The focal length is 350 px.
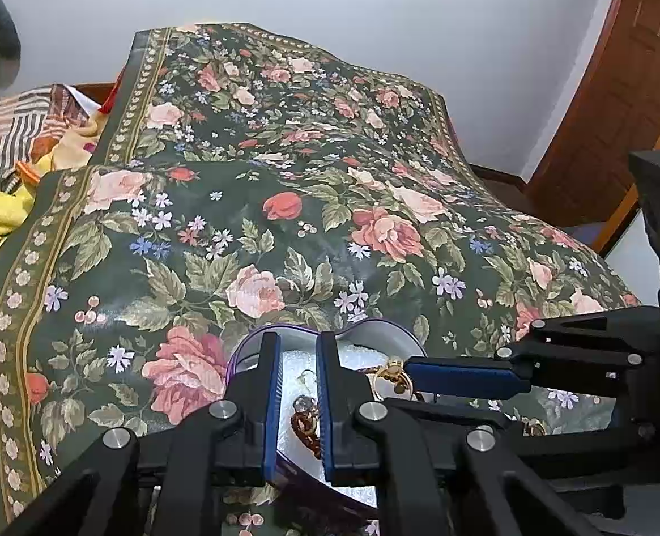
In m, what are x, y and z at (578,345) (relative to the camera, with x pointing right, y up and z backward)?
(0.113, -0.036, -0.126)

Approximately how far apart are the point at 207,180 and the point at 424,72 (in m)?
1.613

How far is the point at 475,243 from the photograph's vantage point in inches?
11.23

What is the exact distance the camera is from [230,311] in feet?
0.637

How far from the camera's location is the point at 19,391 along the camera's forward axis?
118mm

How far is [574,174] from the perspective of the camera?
67.05 inches

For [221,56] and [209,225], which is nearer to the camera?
[209,225]

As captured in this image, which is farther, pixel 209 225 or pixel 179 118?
pixel 179 118

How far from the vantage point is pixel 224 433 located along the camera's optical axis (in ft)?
0.235

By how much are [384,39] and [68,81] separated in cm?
141.5

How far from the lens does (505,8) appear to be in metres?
1.234

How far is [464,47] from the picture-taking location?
4.578ft

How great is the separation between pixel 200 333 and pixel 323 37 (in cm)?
147.6

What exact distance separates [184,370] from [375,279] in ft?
0.427

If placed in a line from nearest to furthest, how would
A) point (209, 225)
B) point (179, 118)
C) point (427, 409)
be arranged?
point (427, 409) < point (209, 225) < point (179, 118)

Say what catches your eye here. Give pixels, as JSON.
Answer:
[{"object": "cord", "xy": [305, 426]}]

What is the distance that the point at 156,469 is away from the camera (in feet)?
0.196

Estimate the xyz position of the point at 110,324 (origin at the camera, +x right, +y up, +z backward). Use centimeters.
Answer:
(-11.6, -3.2, -15.7)
